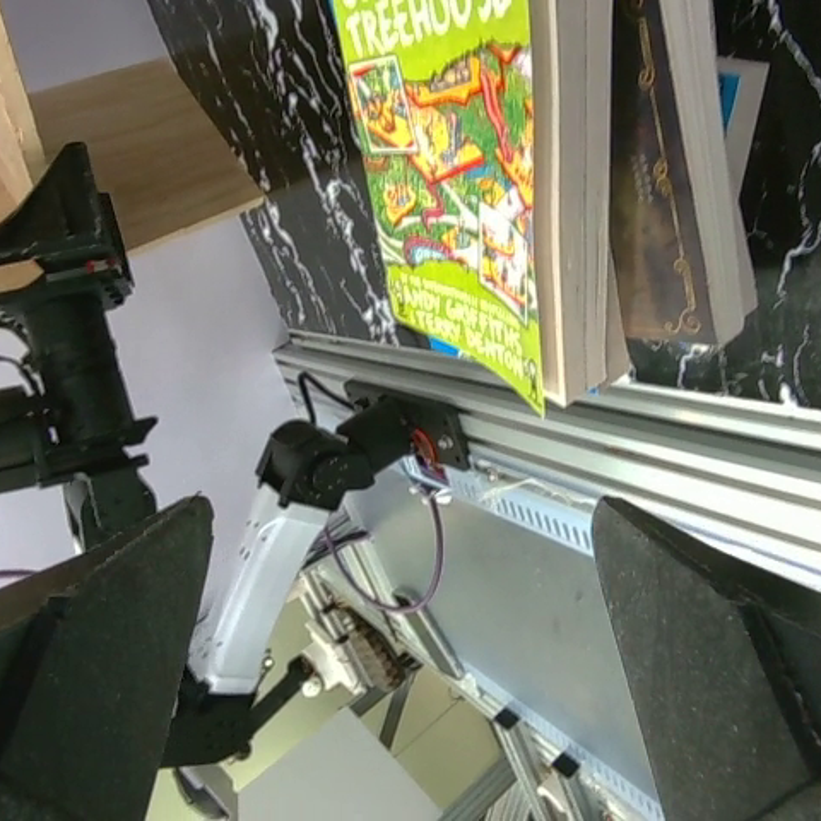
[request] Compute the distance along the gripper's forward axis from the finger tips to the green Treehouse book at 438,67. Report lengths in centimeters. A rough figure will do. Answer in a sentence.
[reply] Along the tool axis, the green Treehouse book at 438,67 sits beyond the tool tip by 18 centimeters.
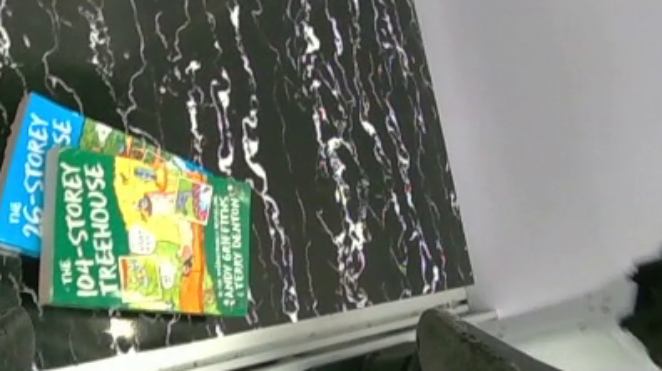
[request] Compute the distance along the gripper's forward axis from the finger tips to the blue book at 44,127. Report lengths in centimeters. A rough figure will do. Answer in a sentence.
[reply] Along the tool axis, the blue book at 44,127 sits beyond the tool tip by 34 centimeters.
